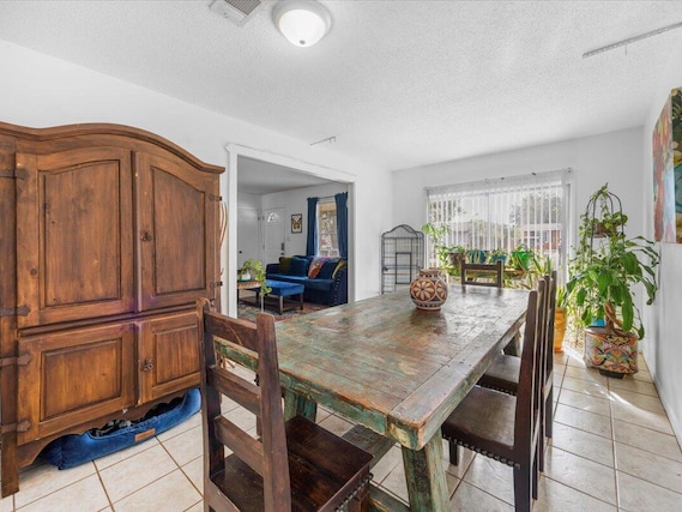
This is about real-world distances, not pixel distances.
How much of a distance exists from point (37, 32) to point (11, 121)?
0.55 m

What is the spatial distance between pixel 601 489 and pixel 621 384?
1.52 meters

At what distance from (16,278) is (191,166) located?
1.10 meters

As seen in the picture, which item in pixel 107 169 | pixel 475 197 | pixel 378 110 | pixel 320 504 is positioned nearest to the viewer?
pixel 320 504

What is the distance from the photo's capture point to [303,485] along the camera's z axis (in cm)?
89

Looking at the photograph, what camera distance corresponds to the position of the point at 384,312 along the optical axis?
71.9 inches

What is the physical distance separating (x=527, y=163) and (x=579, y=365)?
2.48m

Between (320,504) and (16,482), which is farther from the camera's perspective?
(16,482)

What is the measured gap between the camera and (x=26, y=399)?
59.4 inches

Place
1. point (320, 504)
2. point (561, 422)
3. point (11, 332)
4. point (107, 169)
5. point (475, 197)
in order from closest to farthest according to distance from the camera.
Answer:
1. point (320, 504)
2. point (11, 332)
3. point (107, 169)
4. point (561, 422)
5. point (475, 197)

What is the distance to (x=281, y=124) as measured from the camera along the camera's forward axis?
10.6 feet

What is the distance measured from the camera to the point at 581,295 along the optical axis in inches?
106

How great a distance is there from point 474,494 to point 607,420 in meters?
1.29

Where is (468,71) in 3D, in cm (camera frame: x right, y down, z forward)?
(91, -132, 225)

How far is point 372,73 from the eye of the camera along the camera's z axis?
228 centimetres

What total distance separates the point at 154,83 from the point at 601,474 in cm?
377

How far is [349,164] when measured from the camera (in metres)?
4.49

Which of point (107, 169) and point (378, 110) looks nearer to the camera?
point (107, 169)

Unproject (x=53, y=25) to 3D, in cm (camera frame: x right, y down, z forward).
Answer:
(-163, -130, 178)

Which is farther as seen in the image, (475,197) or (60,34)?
(475,197)

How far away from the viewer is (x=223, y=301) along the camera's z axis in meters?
2.91

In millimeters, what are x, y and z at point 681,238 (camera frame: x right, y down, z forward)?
(1853, -98, 1711)

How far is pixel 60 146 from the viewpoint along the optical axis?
1.61m
